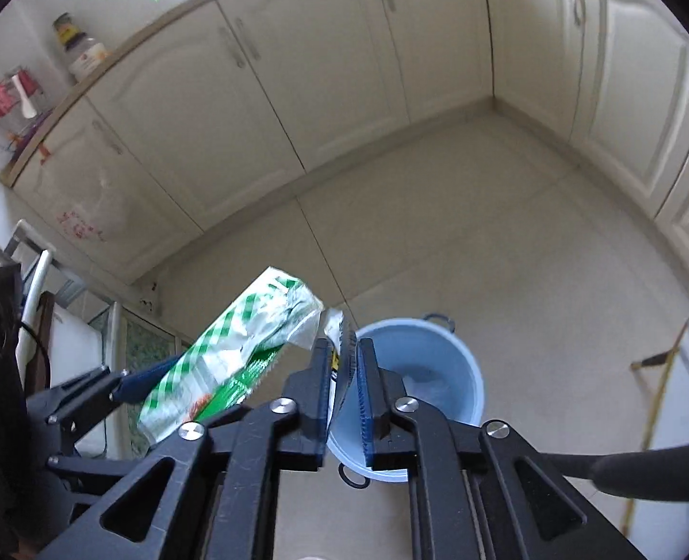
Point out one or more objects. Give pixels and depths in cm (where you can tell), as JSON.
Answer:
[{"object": "bucket", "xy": [444, 367]}, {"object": "floor", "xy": [535, 251], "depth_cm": 68.9}, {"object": "thin dark-printed scrap", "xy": [341, 347], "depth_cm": 13.1}]

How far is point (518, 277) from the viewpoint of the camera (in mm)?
671

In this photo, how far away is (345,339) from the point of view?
137 mm

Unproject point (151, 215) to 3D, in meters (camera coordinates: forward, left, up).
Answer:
(0.825, 0.645, 0.211)

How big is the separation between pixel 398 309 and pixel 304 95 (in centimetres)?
65.6

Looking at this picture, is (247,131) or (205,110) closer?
(205,110)

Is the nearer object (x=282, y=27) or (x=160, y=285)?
(x=282, y=27)

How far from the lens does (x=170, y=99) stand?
574 millimetres

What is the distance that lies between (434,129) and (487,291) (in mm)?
692

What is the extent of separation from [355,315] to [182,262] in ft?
2.413

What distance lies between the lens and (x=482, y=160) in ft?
2.928

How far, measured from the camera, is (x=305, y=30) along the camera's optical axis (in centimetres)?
56.8

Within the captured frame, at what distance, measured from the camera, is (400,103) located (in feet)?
2.843

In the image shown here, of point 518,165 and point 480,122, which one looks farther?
point 480,122

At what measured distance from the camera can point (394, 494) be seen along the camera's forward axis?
521 mm

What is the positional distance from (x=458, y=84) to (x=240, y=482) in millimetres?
1194

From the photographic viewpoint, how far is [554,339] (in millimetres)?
569

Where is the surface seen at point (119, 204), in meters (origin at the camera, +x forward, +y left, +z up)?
(0.728, 0.725, 0.237)
